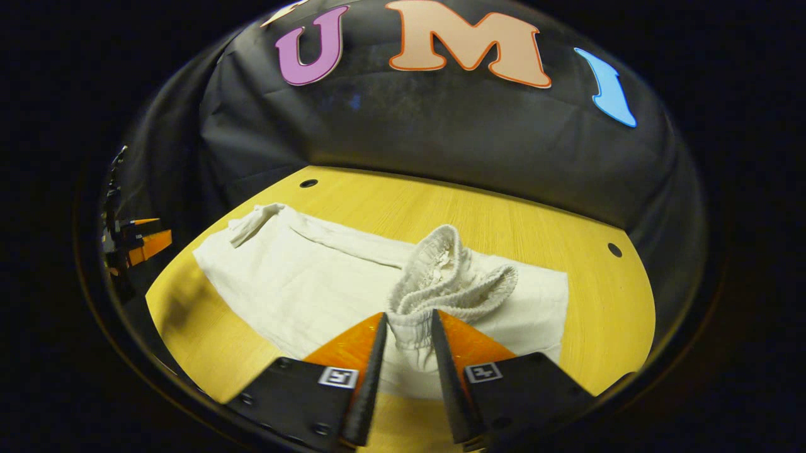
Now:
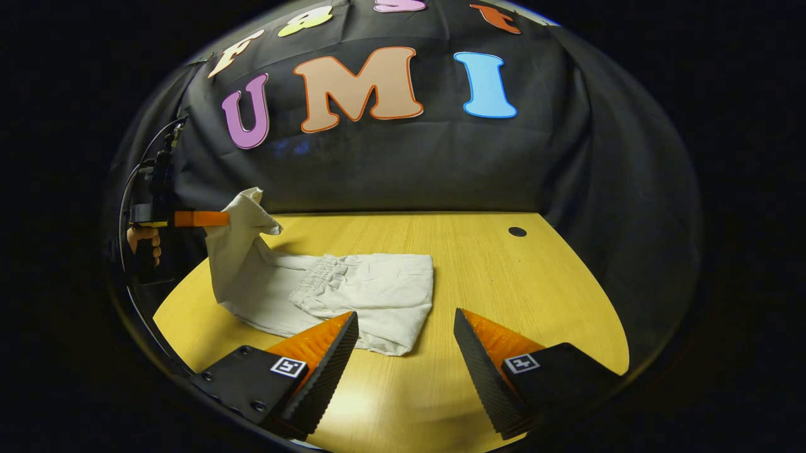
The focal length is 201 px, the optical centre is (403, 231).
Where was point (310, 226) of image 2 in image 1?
[371, 189]
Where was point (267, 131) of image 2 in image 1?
[336, 64]
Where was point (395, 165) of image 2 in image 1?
[510, 136]
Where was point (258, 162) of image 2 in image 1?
[314, 102]
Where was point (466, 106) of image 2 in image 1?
[595, 98]
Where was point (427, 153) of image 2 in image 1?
[548, 133]
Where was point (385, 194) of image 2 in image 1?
[485, 169]
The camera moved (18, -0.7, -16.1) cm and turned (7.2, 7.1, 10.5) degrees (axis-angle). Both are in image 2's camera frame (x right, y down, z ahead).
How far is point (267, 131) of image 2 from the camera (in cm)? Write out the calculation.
In image 1: (336, 64)
Lens distortion: too large to triangulate
Depth by eye ≈ 50.5 cm
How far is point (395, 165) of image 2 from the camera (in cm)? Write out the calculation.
In image 1: (510, 136)
Lens distortion: too large to triangulate
Depth by eye ≈ 59.5 cm
